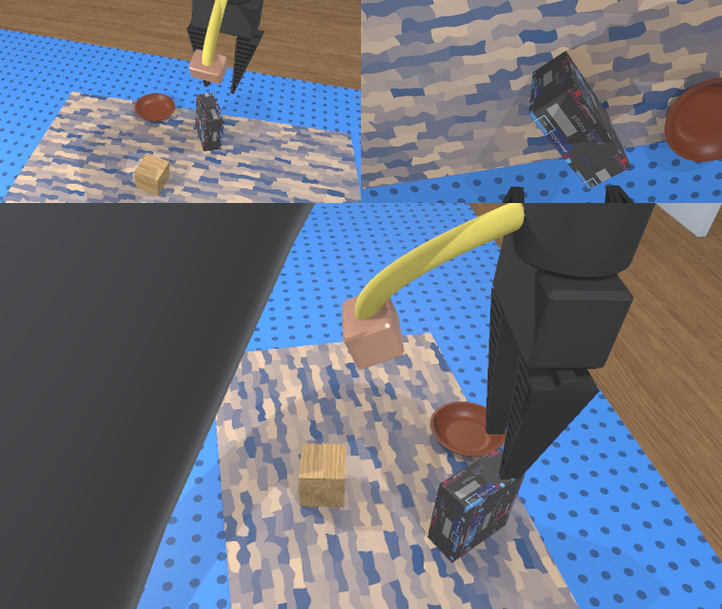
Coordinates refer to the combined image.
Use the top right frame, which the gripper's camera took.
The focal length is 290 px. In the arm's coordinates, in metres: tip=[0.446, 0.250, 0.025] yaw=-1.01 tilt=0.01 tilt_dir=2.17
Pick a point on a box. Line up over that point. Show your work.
Box: at (576, 122)
Where the gripper would land: (560, 145)
Gap right in the picture ≈ 0.010 m
Gap up in the picture ≈ 0.015 m
Picture right, in the arm's axes = (cos(yaw), sin(yaw)) = (cos(-1.01), sin(-1.01)) = (0.532, -0.847)
Picture up, in the arm's axes = (-sin(yaw), cos(yaw)) = (0.847, 0.532)
Move = gap right · picture right + gap up · picture up = 0.010 · (0.532, -0.847) + 0.015 · (0.847, 0.532) = (0.018, 0.000) m
New position = tip + move = (0.446, 0.250) + (0.018, 0.000) = (0.464, 0.250) m
Distance to move = √(0.018² + 0.000²) = 0.018 m
Lined up to begin with (within 0.02 m)? 0.018 < 0.02, so yes
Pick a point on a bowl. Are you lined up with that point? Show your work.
Bowl: at (696, 122)
Where the gripper would land: (560, 145)
Gap right in the picture ≈ 0.121 m
Gap up in the picture ≈ -0.025 m, after correcting for the viewing angle (in raw pixels, the point is above the landing spot)
Picture right, in the arm's axes = (cos(yaw), sin(yaw)) = (cos(-1.01), sin(-1.01)) = (0.532, -0.847)
Picture up, in the arm's axes = (-sin(yaw), cos(yaw)) = (0.847, 0.532)
Move = gap right · picture right + gap up · picture up = 0.121 · (0.532, -0.847) + (-0.025) · (0.847, 0.532) = (0.043, -0.116) m
New position = tip + move = (0.446, 0.250) + (0.043, -0.116) = (0.489, 0.134) m
Distance to move = √(0.043² + (-0.116)²) = 0.124 m
Lined up (within 0.02 m)? 0.124 ≥ 0.02, so no
